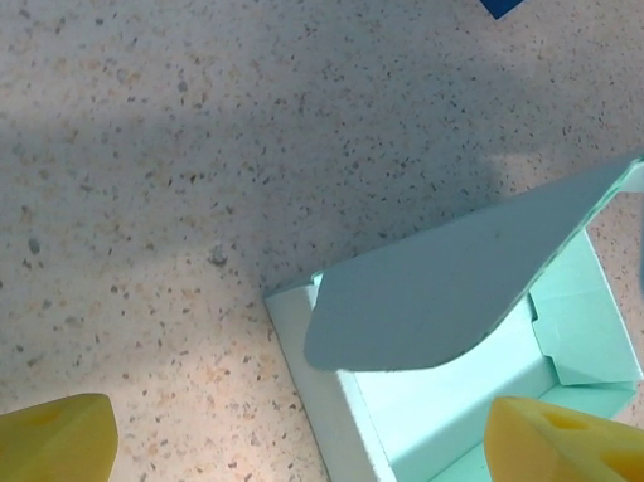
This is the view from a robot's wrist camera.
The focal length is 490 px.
Determine the additional camera distance of the spot at (279, 37) over the spot at (136, 419). Answer: 6.6 cm
Tell me if the spot at (56, 125) is farther away than the spot at (522, 425). Answer: yep
Tell me the distance from the viewpoint to the spot at (264, 215). Answer: 20.3 cm
